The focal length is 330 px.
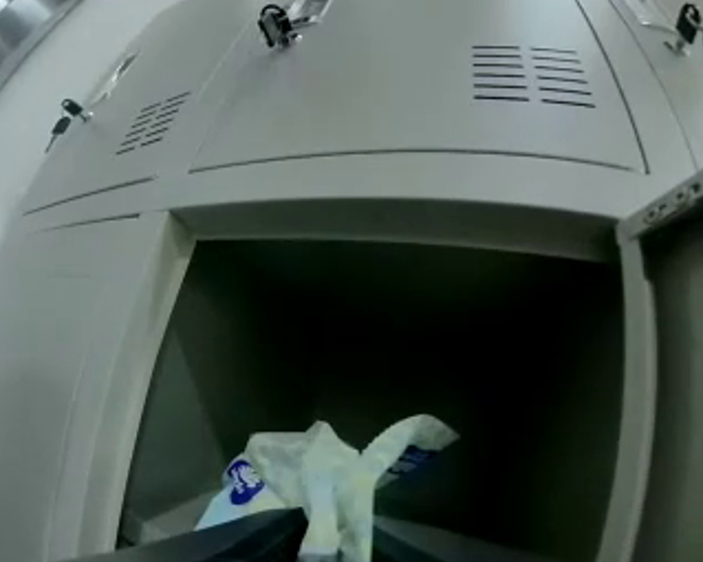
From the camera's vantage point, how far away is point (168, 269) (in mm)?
198

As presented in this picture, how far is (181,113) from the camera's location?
9.99 inches

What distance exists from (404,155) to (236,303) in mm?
223

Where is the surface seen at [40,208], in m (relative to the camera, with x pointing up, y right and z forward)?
(0.098, -0.339, 0.288)

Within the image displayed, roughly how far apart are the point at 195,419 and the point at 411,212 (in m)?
0.25

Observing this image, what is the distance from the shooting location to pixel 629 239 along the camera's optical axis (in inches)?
4.60

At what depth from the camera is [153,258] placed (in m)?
0.19

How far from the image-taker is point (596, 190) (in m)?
0.13

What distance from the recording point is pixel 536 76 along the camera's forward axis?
0.17 meters

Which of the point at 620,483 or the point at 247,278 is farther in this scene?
the point at 247,278

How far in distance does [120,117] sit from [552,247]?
15.87 inches

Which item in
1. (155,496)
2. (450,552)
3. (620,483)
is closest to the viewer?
(450,552)

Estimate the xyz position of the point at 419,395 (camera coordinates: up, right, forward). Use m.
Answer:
(-0.173, 0.107, 0.482)

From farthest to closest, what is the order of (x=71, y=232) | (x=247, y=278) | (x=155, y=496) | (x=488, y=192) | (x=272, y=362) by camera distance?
(x=272, y=362), (x=247, y=278), (x=71, y=232), (x=155, y=496), (x=488, y=192)

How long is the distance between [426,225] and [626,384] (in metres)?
0.11

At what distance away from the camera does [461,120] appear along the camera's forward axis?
16.8 cm

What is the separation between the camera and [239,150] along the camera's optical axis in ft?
0.67

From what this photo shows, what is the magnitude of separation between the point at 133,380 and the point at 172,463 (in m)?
0.12

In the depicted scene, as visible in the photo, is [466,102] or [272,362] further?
[272,362]

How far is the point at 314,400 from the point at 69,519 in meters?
0.41

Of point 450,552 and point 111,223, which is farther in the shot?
point 111,223

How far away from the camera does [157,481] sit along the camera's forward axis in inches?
8.28

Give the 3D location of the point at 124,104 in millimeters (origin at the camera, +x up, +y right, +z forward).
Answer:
(207, -245, 315)
